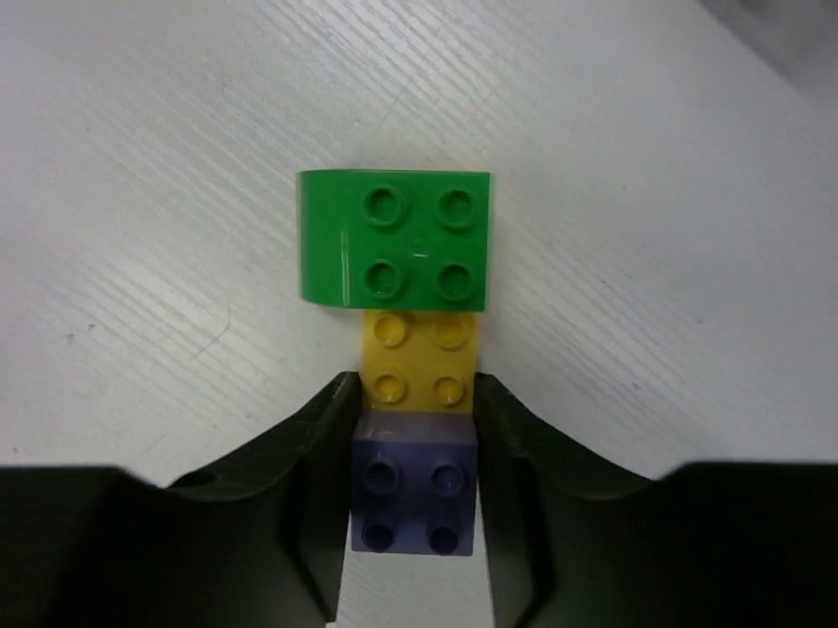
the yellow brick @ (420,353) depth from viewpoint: 13.6 cm
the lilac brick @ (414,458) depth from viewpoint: 12.2 cm
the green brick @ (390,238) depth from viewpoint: 11.5 cm
